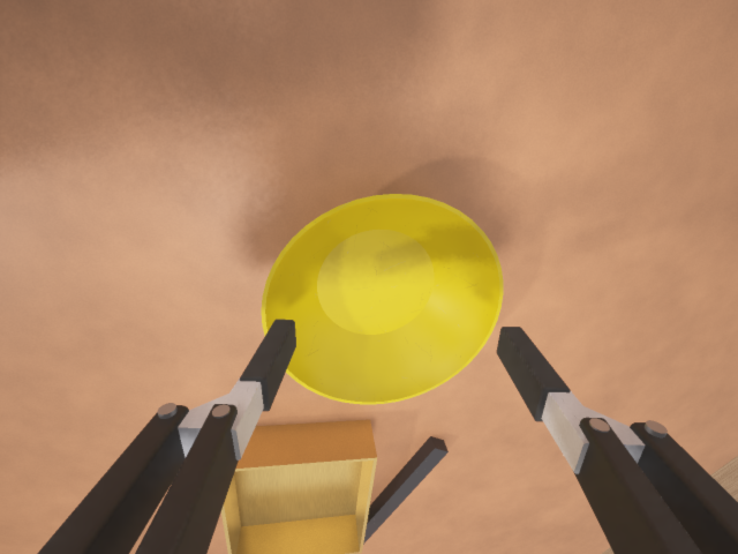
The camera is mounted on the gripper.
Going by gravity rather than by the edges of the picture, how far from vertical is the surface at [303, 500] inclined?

90°

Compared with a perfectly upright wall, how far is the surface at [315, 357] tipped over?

38°

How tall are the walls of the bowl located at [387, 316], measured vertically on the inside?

3.2 centimetres

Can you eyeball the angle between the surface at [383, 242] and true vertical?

90°

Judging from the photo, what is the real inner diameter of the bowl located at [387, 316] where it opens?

11.7 centimetres

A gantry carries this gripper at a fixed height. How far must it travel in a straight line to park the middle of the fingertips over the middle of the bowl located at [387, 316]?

0.3 centimetres

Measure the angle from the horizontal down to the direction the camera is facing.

62°

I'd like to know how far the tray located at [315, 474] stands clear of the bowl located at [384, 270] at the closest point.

5.6 centimetres

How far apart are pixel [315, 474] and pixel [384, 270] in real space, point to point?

18.6 centimetres

